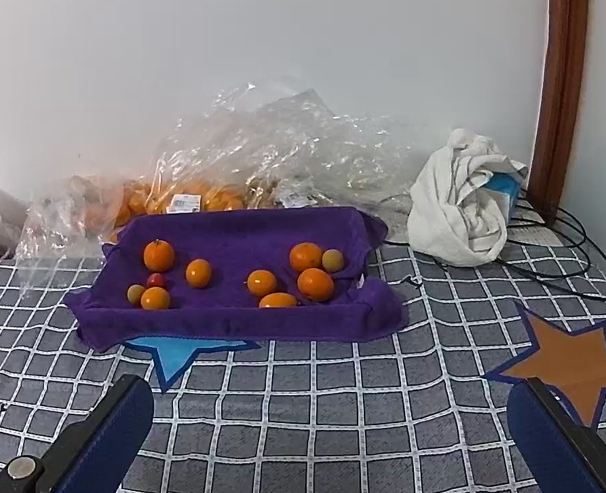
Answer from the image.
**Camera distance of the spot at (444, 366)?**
14.8 inches

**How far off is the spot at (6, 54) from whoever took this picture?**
23.2 inches

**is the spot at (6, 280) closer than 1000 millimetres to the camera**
yes

